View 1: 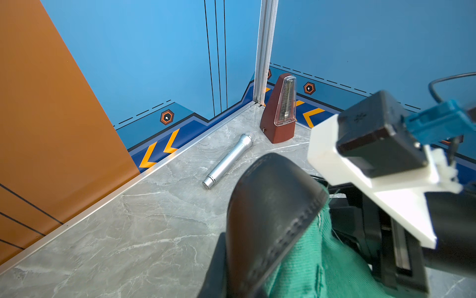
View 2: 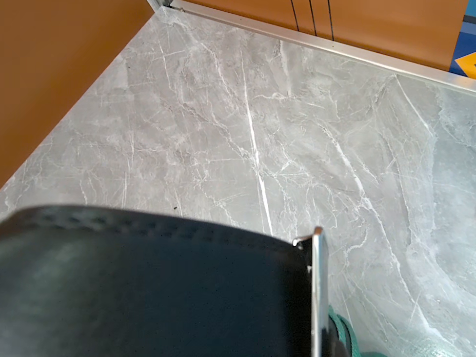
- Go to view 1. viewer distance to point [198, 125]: 62.2 cm.
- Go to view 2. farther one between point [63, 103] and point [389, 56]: Point [63, 103].
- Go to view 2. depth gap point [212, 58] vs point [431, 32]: 18.8 cm.
